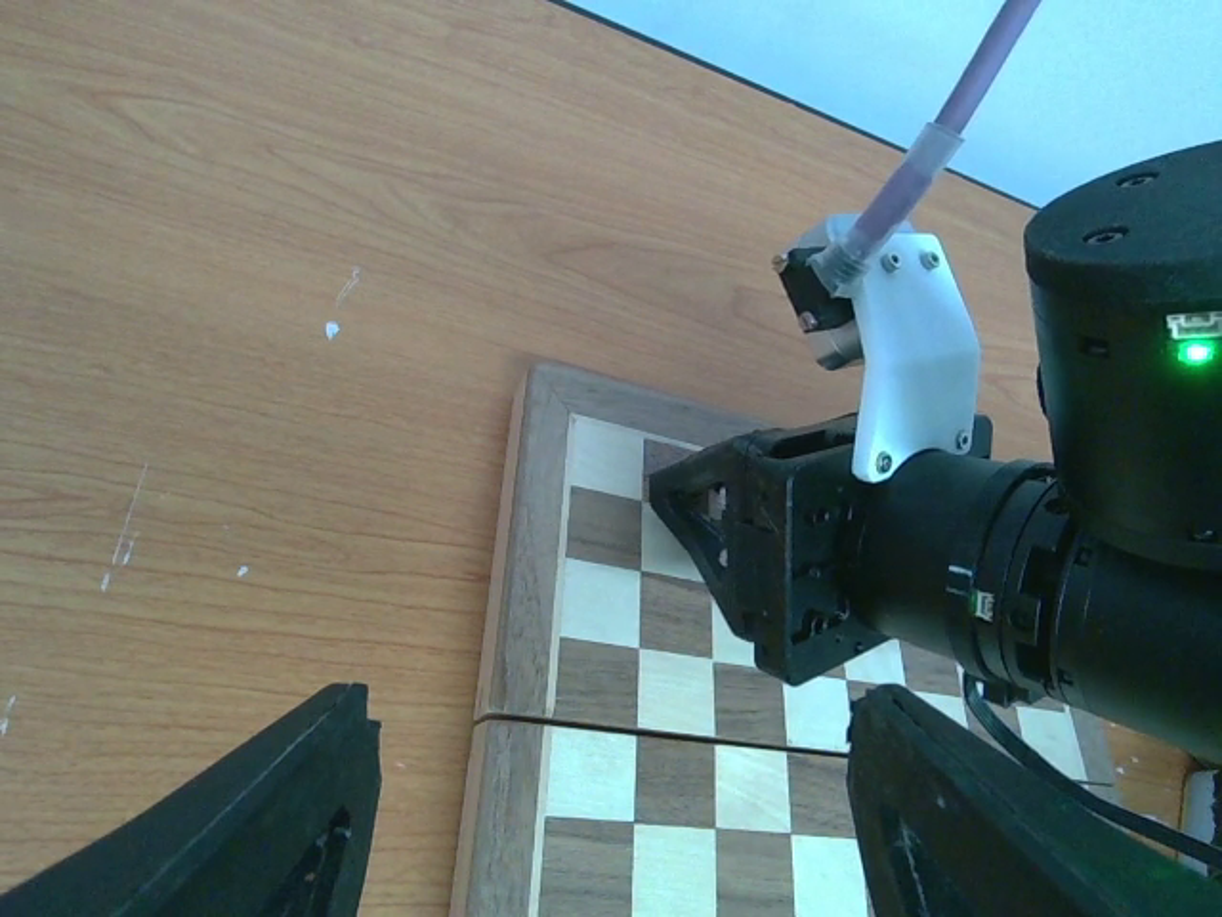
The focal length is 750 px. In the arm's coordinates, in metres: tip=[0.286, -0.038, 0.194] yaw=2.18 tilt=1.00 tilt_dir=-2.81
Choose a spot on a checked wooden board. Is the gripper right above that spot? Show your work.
Checked wooden board: pixel (652, 774)
Where the gripper would land: (398, 819)
Error right in the picture ≈ 0.080 m
Error up in the picture ≈ 0.015 m
Picture right, in the arm's axes = (cos(yaw), sin(yaw)) = (cos(2.18), sin(2.18)) = (-0.572, 0.820)
Picture up, in the arm's axes = (-sin(yaw), cos(yaw)) = (-0.820, -0.572)
Move = error right × picture right + error up × picture up = 0.080 × (-0.572, 0.820) + 0.015 × (-0.820, -0.572) = (-0.058, 0.057) m
New position = tip + move = (0.286, -0.038) + (-0.058, 0.057) = (0.228, 0.019) m
Distance to move = √((-0.058)² + 0.057²) = 0.081 m
Lined up (within 0.02 m)? 0.081 ≥ 0.02, so no
